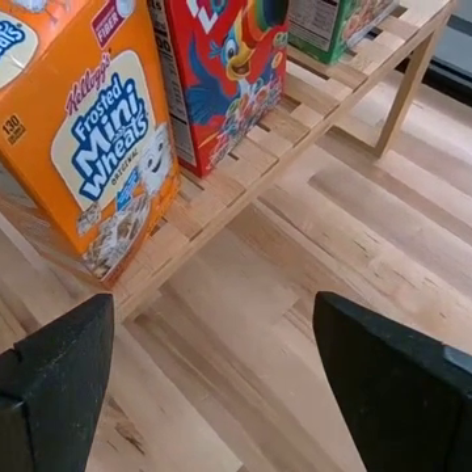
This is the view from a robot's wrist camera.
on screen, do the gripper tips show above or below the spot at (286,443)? above
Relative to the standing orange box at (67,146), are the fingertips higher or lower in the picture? lower
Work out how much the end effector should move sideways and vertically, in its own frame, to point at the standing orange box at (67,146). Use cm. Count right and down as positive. (-4.6, -3.6)
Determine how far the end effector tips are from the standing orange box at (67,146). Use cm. 7.0
